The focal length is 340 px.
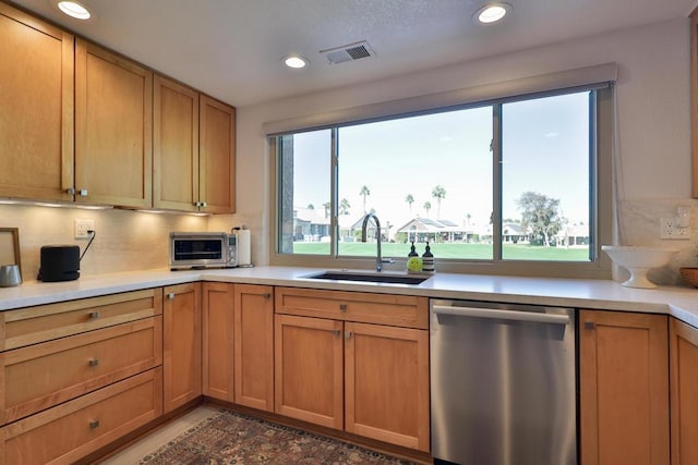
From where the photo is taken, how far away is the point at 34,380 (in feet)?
4.78

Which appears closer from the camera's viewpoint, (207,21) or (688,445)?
(688,445)

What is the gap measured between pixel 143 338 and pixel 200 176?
1.26 metres

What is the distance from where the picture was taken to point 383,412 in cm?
178

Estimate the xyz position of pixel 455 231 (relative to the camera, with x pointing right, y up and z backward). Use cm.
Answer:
(73, 1, -234)

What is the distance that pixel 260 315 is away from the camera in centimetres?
210

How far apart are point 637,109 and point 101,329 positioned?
3007mm

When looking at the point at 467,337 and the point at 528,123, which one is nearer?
the point at 467,337

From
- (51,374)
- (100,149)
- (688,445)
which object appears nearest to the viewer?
(688,445)

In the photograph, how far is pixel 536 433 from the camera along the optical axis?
4.91ft

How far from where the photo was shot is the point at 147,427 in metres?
1.98

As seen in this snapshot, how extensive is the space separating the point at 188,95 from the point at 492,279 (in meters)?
2.45

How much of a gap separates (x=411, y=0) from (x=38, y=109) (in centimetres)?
192

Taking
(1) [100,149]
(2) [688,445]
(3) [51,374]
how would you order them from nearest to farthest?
1. (2) [688,445]
2. (3) [51,374]
3. (1) [100,149]

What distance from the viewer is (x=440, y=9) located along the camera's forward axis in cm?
167

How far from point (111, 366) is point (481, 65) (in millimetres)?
2715

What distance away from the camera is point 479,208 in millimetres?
2273

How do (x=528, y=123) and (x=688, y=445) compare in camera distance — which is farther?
(x=528, y=123)

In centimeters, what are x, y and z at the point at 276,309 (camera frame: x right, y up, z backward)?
(-43, -46, -205)

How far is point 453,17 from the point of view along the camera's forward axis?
1.74 meters

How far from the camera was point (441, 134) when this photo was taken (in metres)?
2.40

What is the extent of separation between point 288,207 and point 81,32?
5.46ft

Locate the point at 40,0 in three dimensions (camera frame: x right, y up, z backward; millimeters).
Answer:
(-1434, 1081, -1598)
